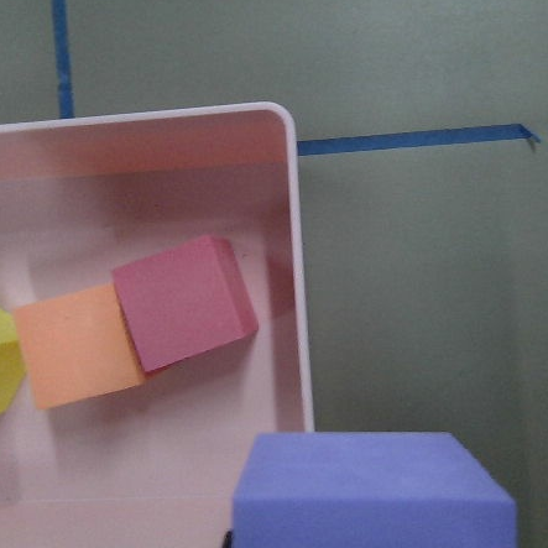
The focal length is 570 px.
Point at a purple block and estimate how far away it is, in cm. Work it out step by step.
Location: (371, 495)
Edge pixels: (236, 490), (505, 490)
Size in pixels = 505 - 236 = 269 px
Real size ≈ 6.0 cm
Distance = focal length · real size / size in pixels = 570 · 6.0 / 269 = 12.7 cm
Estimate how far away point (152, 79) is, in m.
0.393
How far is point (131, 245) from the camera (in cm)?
38.9
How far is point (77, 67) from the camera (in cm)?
39.7
